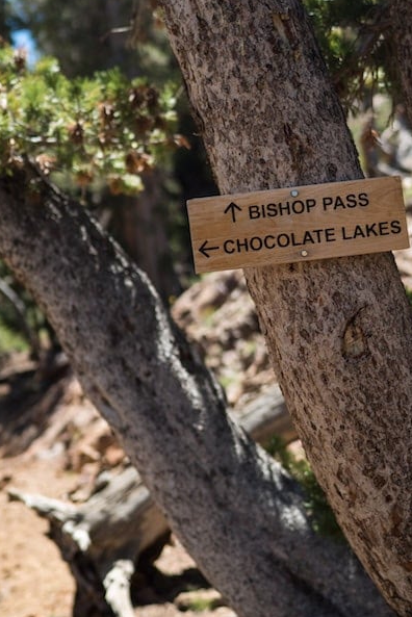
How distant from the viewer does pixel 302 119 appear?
3366mm

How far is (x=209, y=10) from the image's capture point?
135 inches

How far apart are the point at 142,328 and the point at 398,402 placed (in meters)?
1.87

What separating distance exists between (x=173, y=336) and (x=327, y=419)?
175 cm

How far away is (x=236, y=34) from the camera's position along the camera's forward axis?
11.2 ft

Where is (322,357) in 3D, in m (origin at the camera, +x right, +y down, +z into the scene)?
(0.42, 0.18, 3.35)

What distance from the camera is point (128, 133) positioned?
534cm

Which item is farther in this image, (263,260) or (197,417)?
(197,417)

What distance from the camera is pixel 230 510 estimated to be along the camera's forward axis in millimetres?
4794

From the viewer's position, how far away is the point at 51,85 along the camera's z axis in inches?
208

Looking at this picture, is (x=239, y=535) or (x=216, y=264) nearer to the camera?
(x=216, y=264)

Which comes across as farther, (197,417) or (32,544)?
(32,544)

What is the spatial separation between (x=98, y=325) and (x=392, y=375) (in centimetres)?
192

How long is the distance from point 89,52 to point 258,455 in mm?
13668

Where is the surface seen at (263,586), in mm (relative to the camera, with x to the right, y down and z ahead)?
(303, 1459, 4759)

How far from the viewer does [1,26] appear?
694 inches

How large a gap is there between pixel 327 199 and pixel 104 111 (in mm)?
2184

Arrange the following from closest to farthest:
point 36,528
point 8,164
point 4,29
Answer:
1. point 8,164
2. point 36,528
3. point 4,29

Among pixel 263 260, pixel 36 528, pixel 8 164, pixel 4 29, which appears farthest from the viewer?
pixel 4 29

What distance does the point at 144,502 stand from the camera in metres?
7.82

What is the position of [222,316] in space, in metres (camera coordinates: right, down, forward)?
(0.22, 0.12, 12.72)

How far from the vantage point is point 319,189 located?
3.31 metres

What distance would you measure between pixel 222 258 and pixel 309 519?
2154mm
